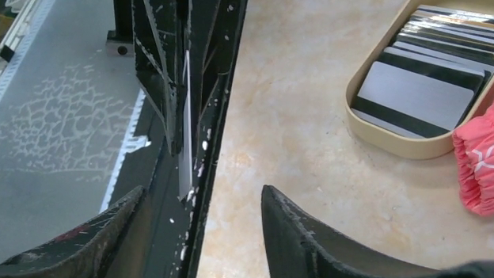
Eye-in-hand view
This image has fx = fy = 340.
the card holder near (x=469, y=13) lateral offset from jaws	right 10 inches
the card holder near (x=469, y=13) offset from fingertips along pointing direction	9 inches
